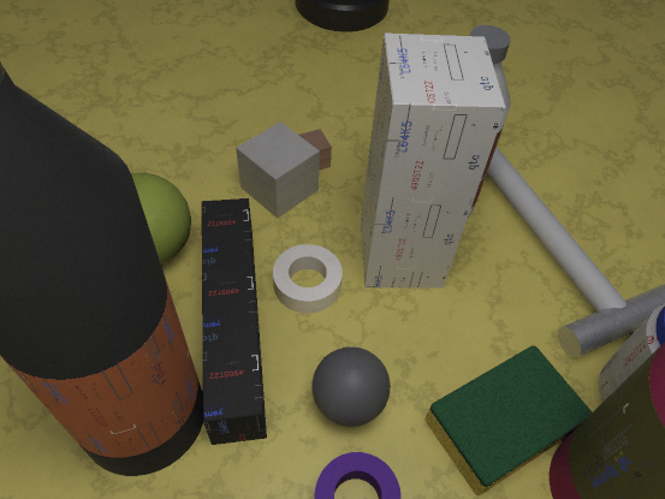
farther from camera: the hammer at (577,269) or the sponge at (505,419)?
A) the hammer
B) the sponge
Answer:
A) the hammer
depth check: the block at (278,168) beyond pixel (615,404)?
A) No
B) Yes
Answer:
B) Yes
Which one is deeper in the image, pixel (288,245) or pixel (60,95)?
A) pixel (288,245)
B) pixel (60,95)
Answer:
B) pixel (60,95)
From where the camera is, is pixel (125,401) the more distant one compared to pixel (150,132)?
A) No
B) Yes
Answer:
A) No
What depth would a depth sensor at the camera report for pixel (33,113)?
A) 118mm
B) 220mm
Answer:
B) 220mm
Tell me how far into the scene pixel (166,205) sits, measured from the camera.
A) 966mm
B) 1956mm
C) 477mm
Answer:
C) 477mm
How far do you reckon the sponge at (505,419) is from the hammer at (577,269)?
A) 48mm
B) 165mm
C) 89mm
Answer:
B) 165mm
